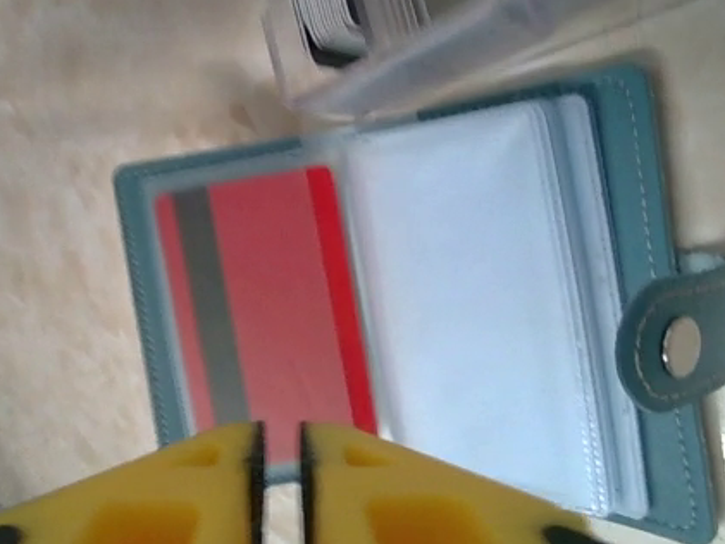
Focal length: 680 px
Which would the camera see as farther away: the red credit card seen at (254, 248) or the card holder seen at (670, 295)?
[A] the red credit card
[B] the card holder
A
Can you estimate how wide the red credit card seen at (254, 248) actually is?
[A] 33 millimeters
[B] 54 millimeters
B
Looking at this picture, how long is the red credit card seen at (254, 248)?
[A] 85 millimeters
[B] 156 millimeters
A
